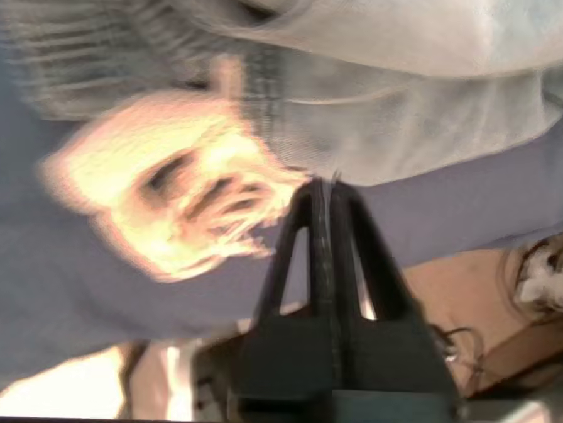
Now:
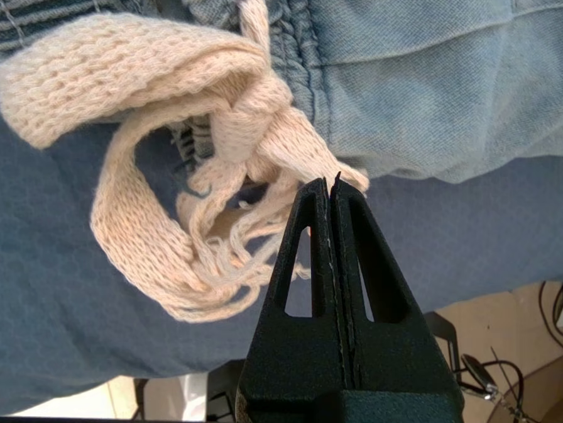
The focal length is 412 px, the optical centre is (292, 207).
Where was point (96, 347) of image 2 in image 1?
[104, 312]
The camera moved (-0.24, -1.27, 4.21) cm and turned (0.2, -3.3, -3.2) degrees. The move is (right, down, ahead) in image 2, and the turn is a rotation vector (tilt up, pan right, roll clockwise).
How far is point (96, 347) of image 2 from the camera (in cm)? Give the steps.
Same point in image 1: (104, 312)
Lens distortion: small
Corrected for the turn = (104, 312) rotated by (-0.2, 3.3, 3.2) degrees = (126, 301)
Disparity in y = 301 - 347 = -46 px
Pixels from centre = 301 - 207 = 94 px
Depth = (focal length × move down - pixels from centre × move ahead) / disparity = (412 × (-1.27) - 94 × 4.21) / (-46) = (-523.24 - 395.74) / (-46) = -918.98 / (-46) = 20.0 cm
